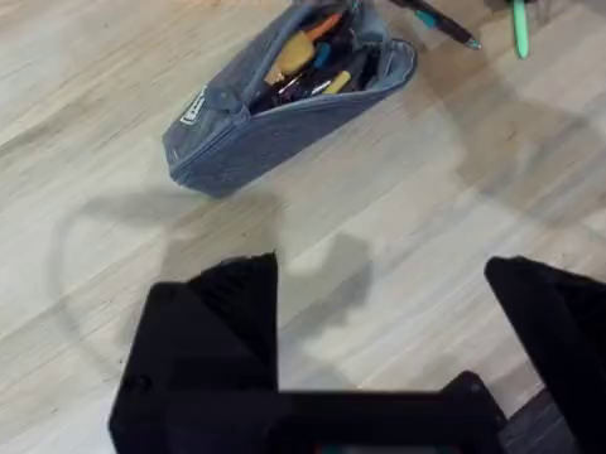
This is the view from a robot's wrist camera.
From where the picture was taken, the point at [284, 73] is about 16.2 in away.
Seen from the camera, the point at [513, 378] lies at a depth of 19.2 in.
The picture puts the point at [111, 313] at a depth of 15.7 in.
